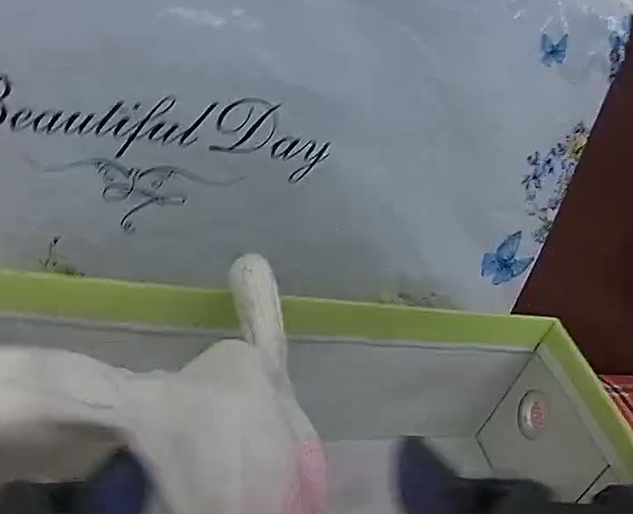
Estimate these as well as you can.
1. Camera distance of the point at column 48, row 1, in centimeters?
22.7 centimeters or so.
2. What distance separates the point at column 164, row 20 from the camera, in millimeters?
About 247 millimeters.
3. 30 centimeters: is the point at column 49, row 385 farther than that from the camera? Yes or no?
no
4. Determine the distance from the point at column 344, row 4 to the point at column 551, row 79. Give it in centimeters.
The distance is about 12.3 centimeters.
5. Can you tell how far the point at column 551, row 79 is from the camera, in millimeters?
Roughly 317 millimeters from the viewpoint.
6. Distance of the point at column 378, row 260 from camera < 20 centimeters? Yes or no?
no
